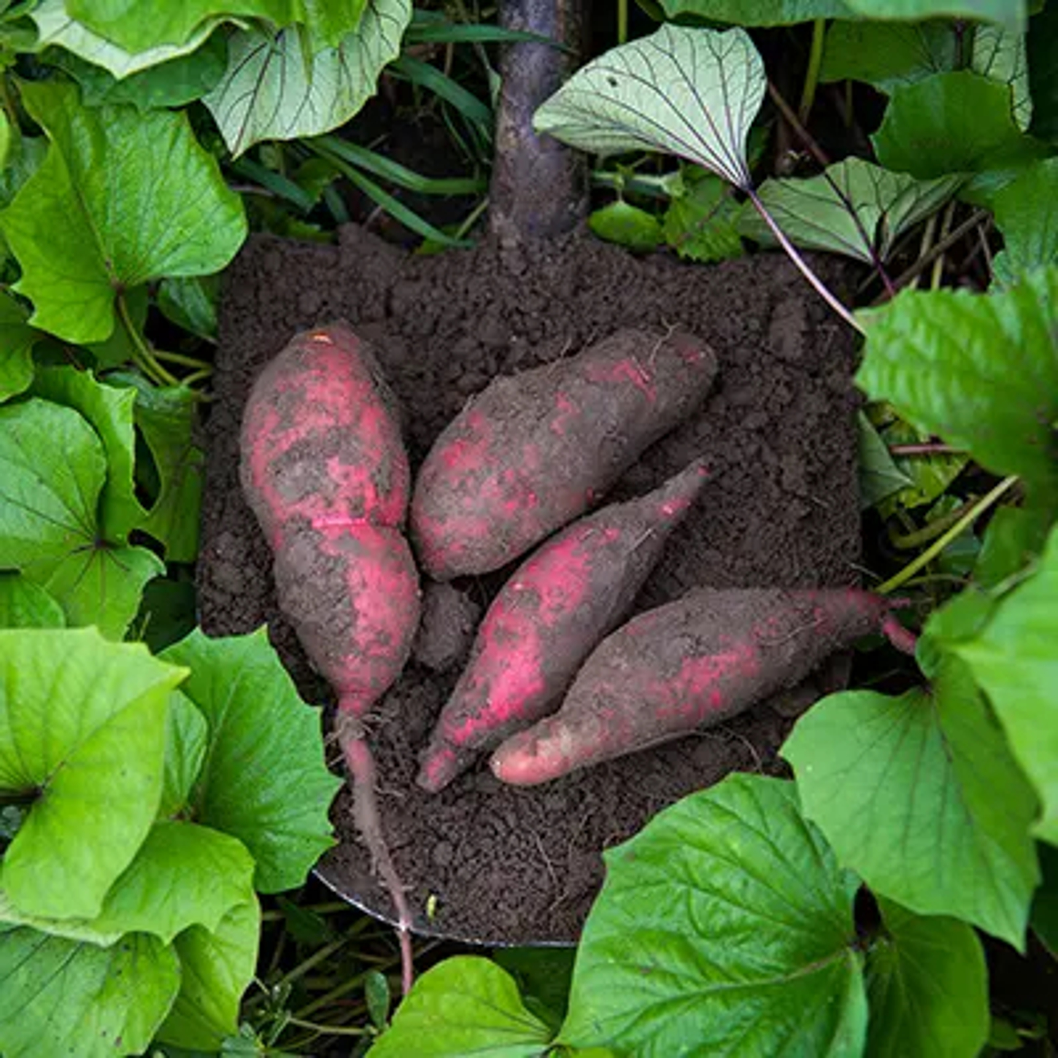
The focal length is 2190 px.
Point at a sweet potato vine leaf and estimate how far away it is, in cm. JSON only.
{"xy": [923, 800], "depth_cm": 67.8}
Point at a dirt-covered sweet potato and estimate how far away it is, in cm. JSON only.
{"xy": [335, 541], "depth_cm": 78.1}
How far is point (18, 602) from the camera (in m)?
0.79
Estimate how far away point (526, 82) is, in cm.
84.1
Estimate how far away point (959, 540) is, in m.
0.86
